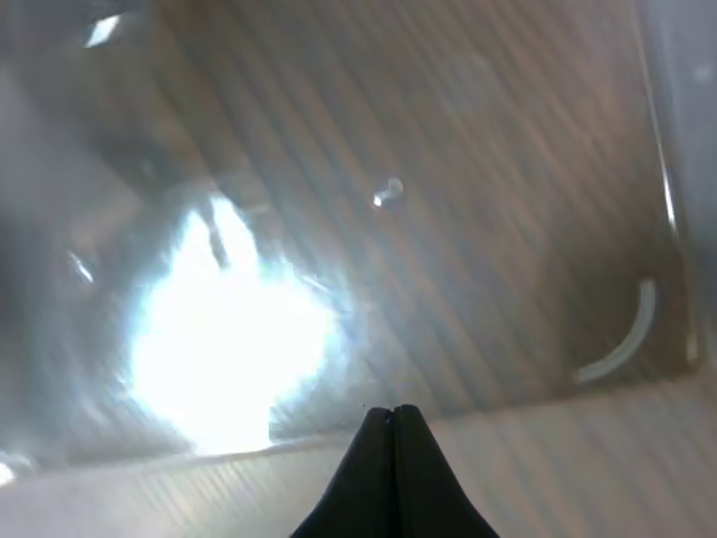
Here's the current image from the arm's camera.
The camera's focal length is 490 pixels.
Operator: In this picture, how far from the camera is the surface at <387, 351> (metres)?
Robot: 0.17 metres
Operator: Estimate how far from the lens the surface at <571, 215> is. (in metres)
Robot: 0.15 metres
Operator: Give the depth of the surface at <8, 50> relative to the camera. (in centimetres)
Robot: 19 centimetres
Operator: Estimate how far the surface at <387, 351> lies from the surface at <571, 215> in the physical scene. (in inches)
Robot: 3 inches
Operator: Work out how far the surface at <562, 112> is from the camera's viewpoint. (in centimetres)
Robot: 15 centimetres
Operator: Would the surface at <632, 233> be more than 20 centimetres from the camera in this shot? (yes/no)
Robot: No
